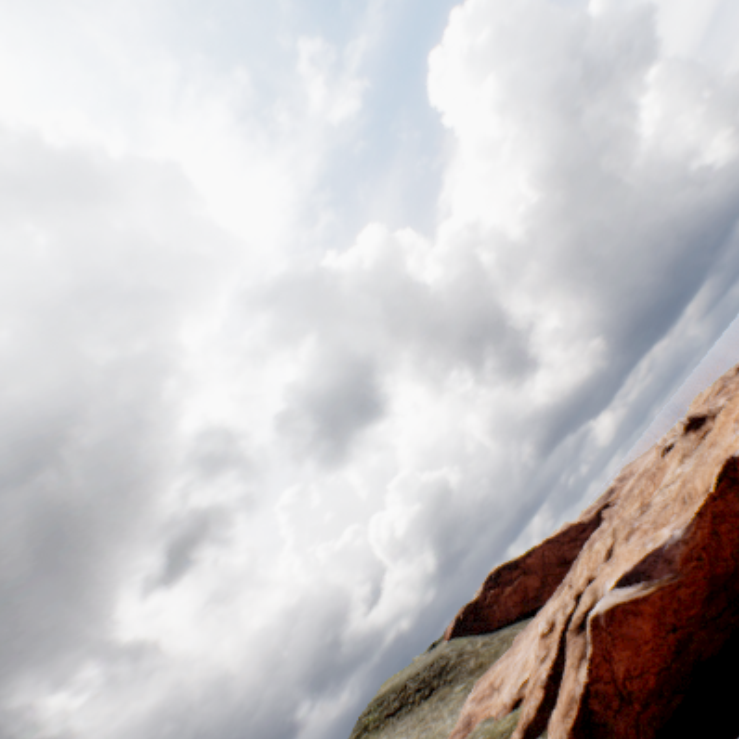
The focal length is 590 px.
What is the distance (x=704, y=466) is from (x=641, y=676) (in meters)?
15.6

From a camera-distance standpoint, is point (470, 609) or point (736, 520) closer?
point (736, 520)

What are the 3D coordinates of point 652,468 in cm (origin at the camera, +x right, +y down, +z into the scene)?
(2972, 1048, 5920)

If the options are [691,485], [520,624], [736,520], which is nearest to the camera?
[736,520]

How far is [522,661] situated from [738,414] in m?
24.9

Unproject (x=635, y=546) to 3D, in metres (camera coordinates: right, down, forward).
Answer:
(15.09, 10.02, 31.98)

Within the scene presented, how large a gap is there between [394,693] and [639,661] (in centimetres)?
4618

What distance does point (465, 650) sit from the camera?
215 feet

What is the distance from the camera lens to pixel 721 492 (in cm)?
2964

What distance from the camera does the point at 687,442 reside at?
51185mm

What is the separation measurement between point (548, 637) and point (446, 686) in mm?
24656

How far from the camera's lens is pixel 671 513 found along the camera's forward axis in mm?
36670

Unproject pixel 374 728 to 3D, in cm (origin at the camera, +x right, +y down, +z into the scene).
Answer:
(91, 3856, 6348)

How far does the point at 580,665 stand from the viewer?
29.6 meters

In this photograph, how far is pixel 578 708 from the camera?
28.2 m

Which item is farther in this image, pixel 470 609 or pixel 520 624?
pixel 470 609

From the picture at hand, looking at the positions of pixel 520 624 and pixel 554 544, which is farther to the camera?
pixel 554 544

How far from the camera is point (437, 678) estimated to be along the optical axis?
62503 mm

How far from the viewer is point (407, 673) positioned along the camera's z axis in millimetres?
72752

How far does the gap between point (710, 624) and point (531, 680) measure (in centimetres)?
1401

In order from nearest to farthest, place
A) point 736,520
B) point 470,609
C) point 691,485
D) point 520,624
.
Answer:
1. point 736,520
2. point 691,485
3. point 520,624
4. point 470,609

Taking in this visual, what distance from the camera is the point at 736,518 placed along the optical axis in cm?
2956

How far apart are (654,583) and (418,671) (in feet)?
152
